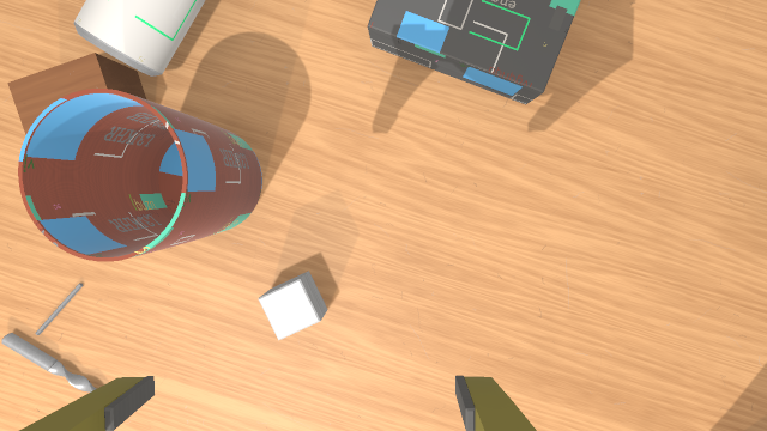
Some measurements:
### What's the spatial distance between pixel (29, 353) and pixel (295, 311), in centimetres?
19.7 cm

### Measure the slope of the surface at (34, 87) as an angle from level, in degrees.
0 degrees

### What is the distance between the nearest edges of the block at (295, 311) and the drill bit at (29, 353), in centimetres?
13.4 cm

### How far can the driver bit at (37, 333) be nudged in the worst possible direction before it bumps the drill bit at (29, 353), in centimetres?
0.8 cm

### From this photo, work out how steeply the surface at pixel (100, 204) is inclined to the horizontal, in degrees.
89 degrees

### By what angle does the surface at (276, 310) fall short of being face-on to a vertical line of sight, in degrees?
0 degrees

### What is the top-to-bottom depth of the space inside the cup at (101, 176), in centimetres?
11.3 cm

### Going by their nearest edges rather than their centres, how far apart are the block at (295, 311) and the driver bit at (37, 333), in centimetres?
13.3 cm

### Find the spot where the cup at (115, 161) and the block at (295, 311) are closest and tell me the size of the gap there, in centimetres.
4.9 cm

